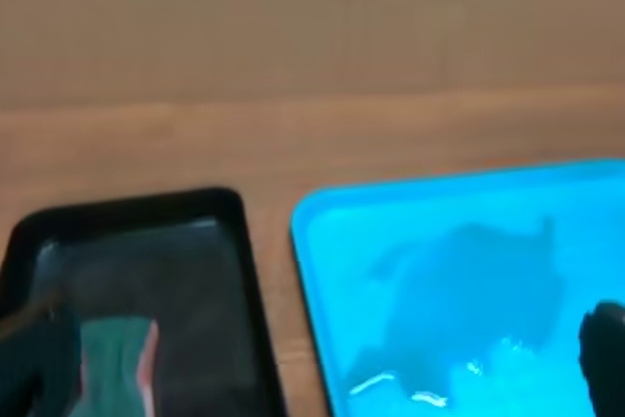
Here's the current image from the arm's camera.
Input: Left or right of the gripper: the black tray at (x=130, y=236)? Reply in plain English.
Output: The answer is left.
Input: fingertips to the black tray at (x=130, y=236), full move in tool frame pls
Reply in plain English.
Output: Shift 182 mm left, 211 mm down and 311 mm forward.
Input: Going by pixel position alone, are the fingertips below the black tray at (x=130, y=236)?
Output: Yes.
